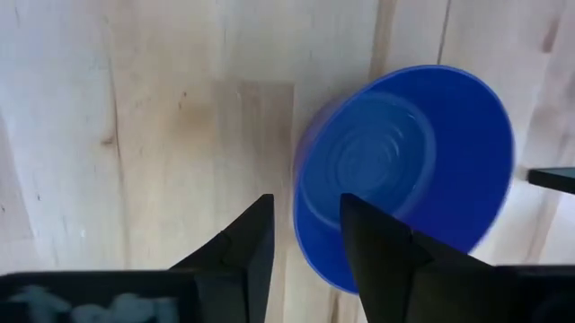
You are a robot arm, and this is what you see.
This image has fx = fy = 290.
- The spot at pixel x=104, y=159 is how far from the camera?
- around 14.1 centimeters
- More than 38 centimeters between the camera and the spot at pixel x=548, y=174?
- no
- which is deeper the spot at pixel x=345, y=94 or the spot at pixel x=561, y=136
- the spot at pixel x=561, y=136
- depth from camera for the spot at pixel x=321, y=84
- around 15.8 centimeters
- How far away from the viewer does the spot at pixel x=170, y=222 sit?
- around 15.9 centimeters
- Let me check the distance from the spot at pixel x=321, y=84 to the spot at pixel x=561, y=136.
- around 19.9 centimeters
